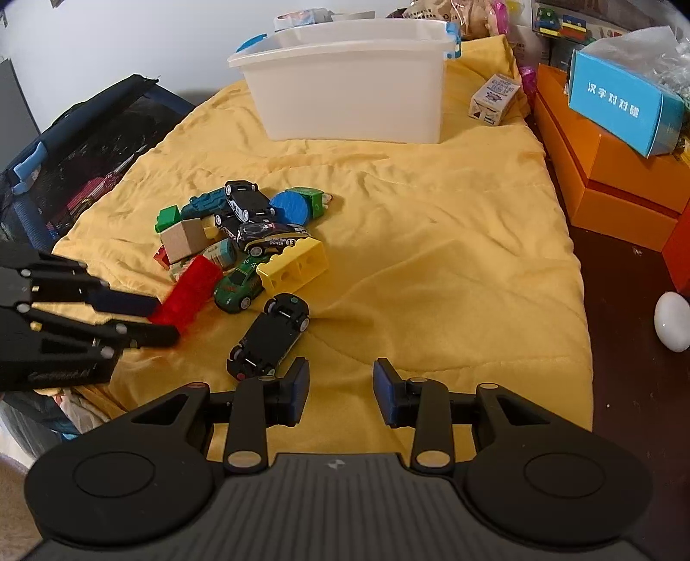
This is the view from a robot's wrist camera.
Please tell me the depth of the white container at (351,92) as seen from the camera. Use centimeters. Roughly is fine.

32 cm

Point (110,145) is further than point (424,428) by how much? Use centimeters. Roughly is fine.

75 cm

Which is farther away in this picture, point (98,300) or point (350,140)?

Point (350,140)

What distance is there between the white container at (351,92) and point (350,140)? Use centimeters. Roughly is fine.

7 cm

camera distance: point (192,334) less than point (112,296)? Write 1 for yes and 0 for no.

0

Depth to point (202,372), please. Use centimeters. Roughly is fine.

20 cm

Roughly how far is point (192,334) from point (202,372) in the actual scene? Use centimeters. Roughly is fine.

4 cm

